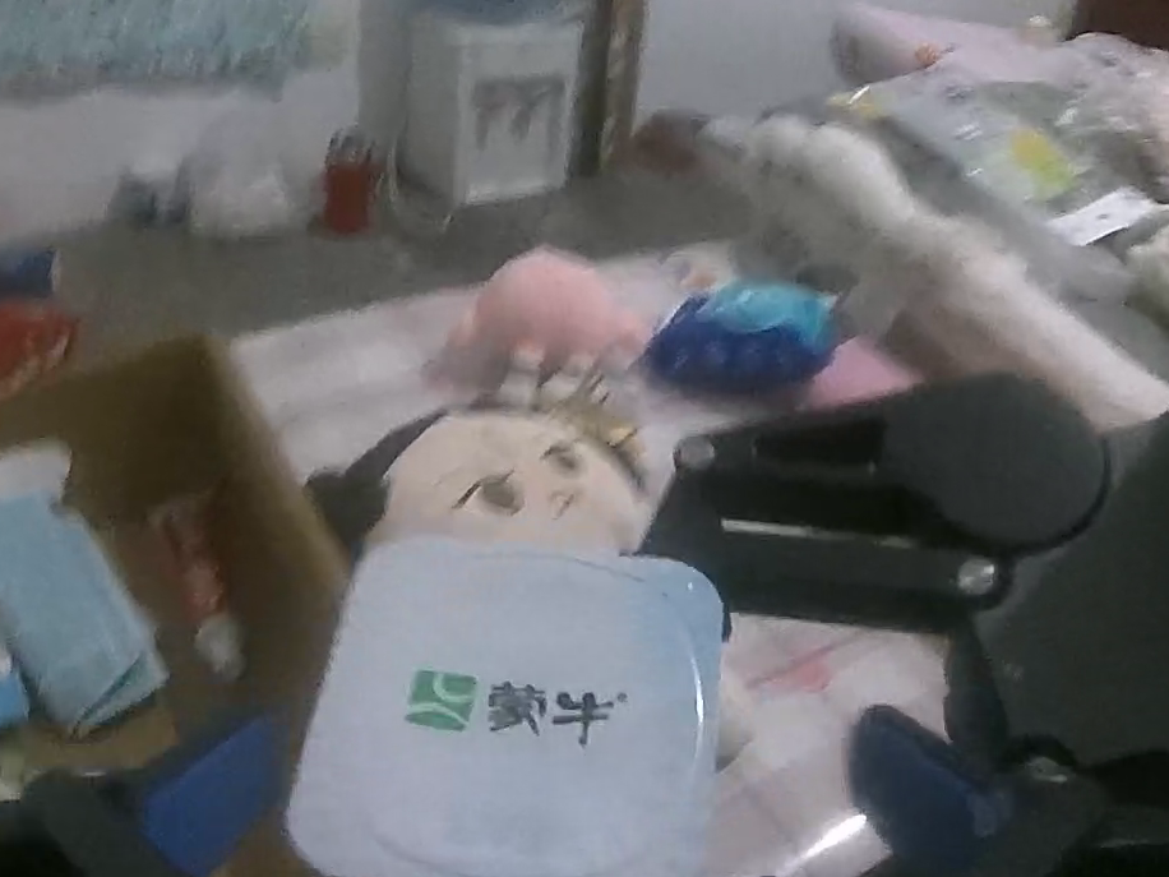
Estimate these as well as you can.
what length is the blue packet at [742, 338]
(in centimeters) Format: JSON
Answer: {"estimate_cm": 14.0}
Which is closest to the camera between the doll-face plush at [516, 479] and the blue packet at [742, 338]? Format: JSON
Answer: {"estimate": "doll-face plush"}
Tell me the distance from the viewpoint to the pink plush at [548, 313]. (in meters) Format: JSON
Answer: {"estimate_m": 0.647}
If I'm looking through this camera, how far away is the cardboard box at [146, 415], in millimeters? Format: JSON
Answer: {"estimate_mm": 522}
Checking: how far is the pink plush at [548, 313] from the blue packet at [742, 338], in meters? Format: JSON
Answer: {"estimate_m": 0.135}
